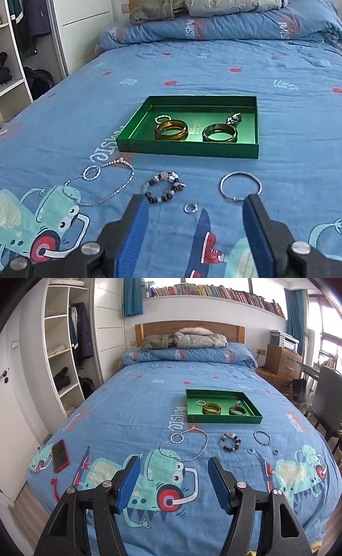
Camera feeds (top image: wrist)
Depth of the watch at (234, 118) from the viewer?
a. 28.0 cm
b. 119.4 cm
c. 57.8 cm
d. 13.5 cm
c. 57.8 cm

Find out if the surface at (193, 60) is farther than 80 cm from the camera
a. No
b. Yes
b. Yes

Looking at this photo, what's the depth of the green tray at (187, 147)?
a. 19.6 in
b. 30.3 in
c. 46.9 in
a. 19.6 in

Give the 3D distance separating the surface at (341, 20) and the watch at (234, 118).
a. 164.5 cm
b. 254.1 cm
a. 164.5 cm

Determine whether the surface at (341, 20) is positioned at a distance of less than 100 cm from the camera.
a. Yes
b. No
b. No

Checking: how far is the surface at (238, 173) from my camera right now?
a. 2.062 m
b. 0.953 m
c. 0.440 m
c. 0.440 m

